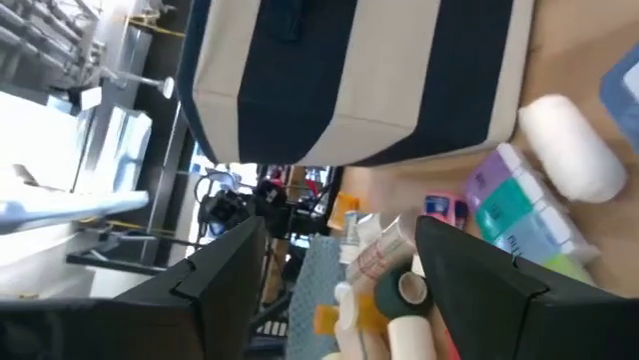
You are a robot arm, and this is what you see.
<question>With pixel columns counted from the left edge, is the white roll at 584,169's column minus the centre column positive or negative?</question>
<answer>positive</answer>
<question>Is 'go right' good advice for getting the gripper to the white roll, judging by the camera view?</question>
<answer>yes</answer>
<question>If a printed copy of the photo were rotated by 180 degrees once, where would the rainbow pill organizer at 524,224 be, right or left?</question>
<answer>left</answer>
